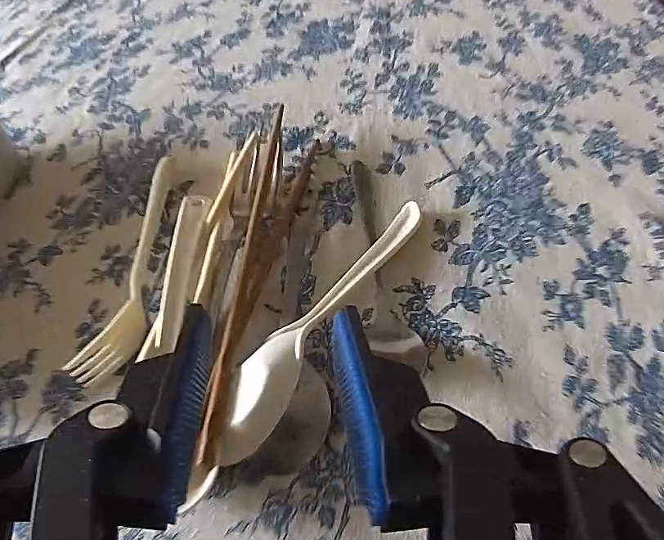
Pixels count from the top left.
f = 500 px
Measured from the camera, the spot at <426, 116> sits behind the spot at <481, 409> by eleven centimetres.
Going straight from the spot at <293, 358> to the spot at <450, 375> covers seven centimetres.
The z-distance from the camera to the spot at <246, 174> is twenty-seven centimetres.
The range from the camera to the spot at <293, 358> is twenty centimetres.
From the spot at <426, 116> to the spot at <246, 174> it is twelve centimetres.
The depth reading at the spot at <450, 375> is twenty-one centimetres.
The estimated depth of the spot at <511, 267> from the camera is twenty-four centimetres.
